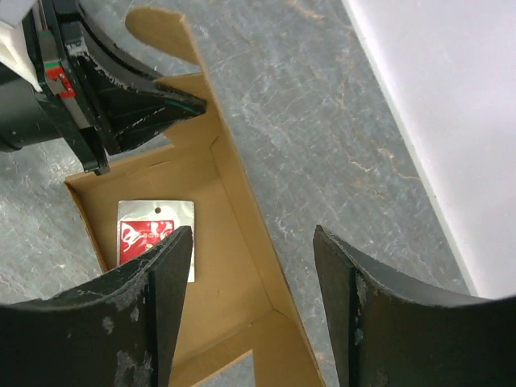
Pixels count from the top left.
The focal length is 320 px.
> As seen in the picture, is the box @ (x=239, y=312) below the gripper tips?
yes
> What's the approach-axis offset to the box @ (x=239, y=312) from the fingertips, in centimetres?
7.0 cm
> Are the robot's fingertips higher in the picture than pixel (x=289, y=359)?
yes
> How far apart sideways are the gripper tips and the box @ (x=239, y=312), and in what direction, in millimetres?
21 mm to the left
